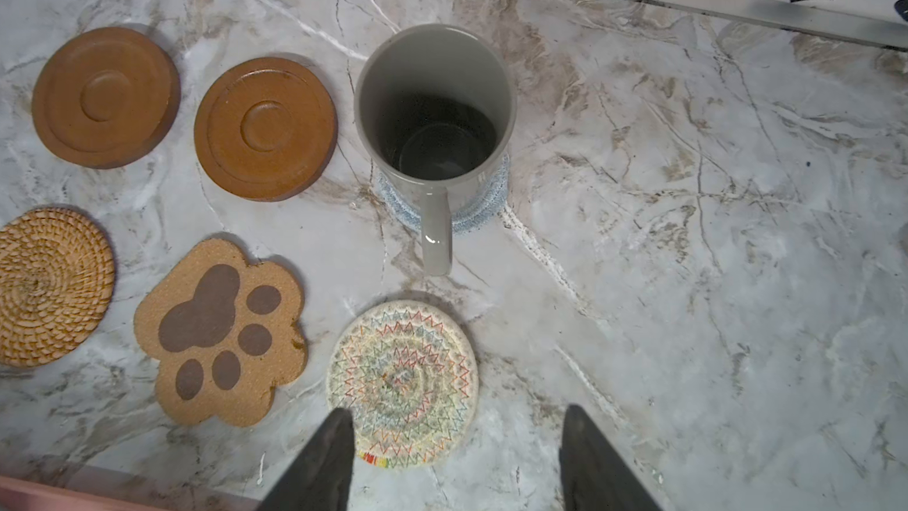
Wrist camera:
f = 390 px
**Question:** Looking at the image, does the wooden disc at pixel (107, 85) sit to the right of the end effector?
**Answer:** No

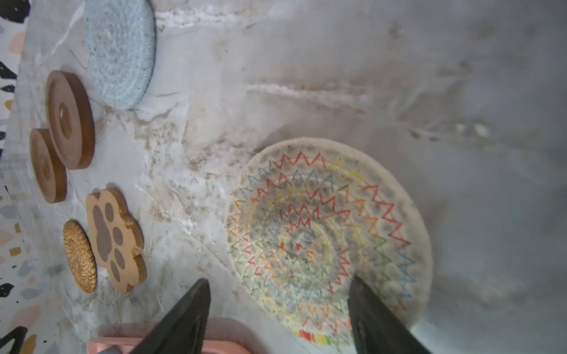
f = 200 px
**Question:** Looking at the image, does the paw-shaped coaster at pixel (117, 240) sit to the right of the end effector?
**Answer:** No

